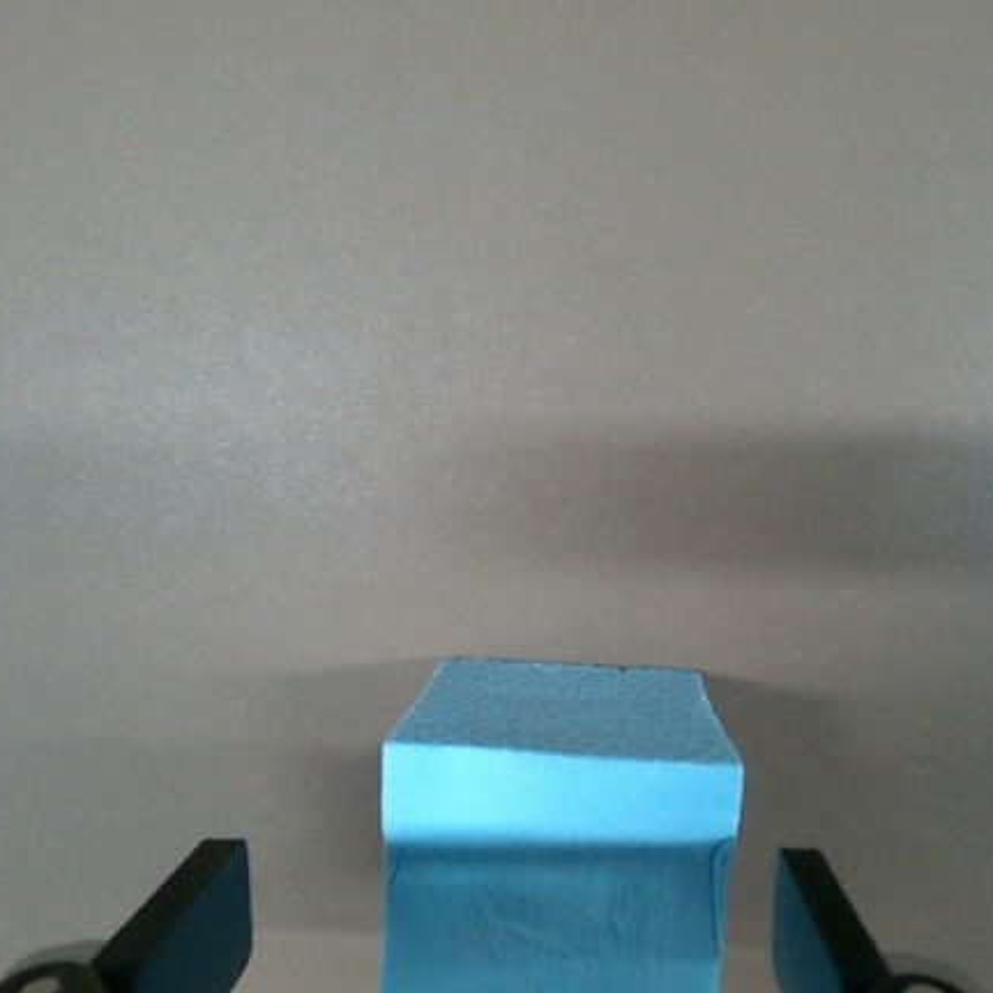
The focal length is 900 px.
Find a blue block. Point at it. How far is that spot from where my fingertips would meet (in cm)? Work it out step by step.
Where the fingertips would meet: pixel (513, 900), depth ≈ 16.4 cm
Blue block: pixel (558, 796), depth ≈ 14.6 cm
Forward = object depth - fingertip depth = 14.6 - 16.4 = -1.8 cm
Right of the fingertips ≈ 0.9 cm
Down from the fingertips ≈ -2.4 cm
Straight-line distance = √(forward² + right² + down²) = √((-1.8)² + 0.9² + (-2.4)²) = 3.1 cm
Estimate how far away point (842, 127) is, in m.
0.190
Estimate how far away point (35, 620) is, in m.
0.206
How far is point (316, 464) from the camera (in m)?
0.201
